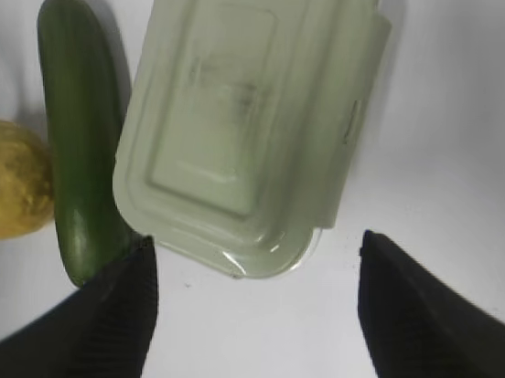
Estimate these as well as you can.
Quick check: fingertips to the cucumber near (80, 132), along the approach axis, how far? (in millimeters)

147mm more.

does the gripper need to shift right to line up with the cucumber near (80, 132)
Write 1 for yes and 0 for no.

0

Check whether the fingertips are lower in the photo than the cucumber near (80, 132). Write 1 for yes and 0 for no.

1.

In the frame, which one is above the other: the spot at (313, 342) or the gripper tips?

In the frame, the gripper tips are above the spot at (313, 342).

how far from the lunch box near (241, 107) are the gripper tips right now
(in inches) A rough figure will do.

Something like 3in.

